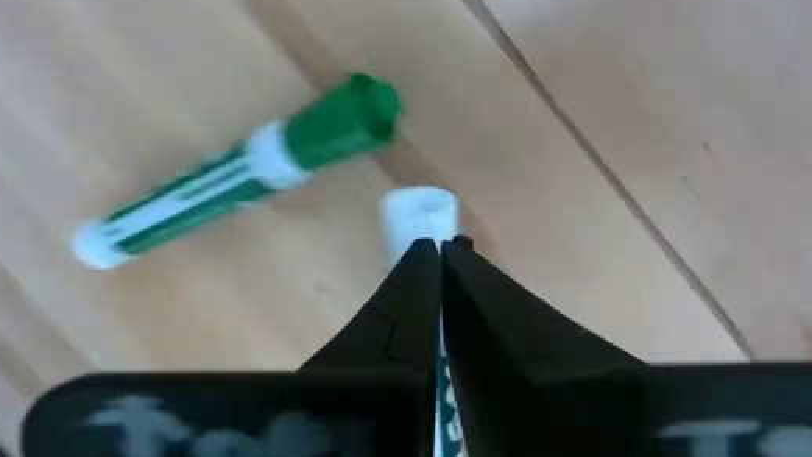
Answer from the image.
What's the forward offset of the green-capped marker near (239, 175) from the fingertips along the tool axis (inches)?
1 inch
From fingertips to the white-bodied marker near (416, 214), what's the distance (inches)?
1 inch
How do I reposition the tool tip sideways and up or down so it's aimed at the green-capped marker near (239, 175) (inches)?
left by 2 inches, up by 0 inches
